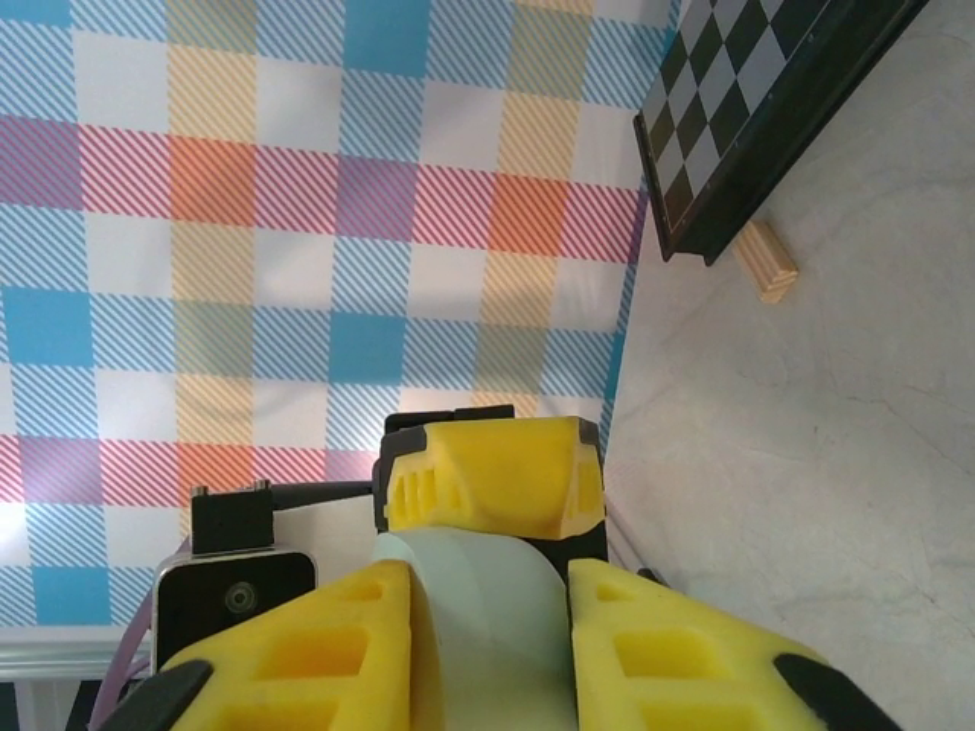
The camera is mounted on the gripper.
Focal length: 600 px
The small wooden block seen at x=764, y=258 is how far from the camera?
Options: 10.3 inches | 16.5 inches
16.5 inches
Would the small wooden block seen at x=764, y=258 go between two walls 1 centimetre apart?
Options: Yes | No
No
